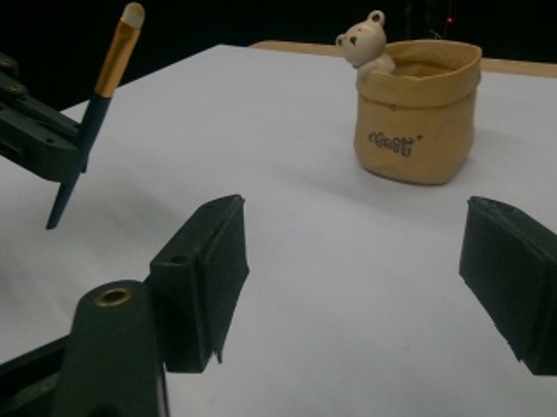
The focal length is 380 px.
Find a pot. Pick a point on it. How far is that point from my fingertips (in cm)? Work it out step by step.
Where the fingertips would meet: pixel (351, 230), depth ≈ 11.2 cm
Pot: pixel (416, 112), depth ≈ 22.5 cm
Ahead = object depth − fingertip depth = 22.5 − 11.2 = 11.3 cm
Right of the fingertips ≈ 4.8 cm
Down from the fingertips ≈ -6.4 cm
Total distance = √(ahead² + right² + down²) = √(11.3² + 4.8² + (-6.4)²) = 13.8 cm
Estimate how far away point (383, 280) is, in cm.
20.2
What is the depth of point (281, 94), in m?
0.43
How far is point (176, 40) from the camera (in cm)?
100.9
